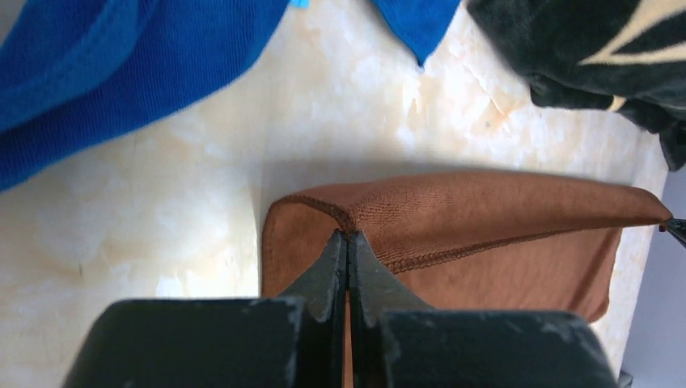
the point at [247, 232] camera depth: 0.200 m.
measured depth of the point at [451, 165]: 0.287 m.
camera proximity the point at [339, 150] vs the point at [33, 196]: The point at [33, 196].
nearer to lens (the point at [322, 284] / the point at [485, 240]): The point at [322, 284].
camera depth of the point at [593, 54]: 0.266 m.
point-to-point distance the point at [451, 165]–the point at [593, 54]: 0.135 m.
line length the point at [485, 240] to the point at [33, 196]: 0.247 m.
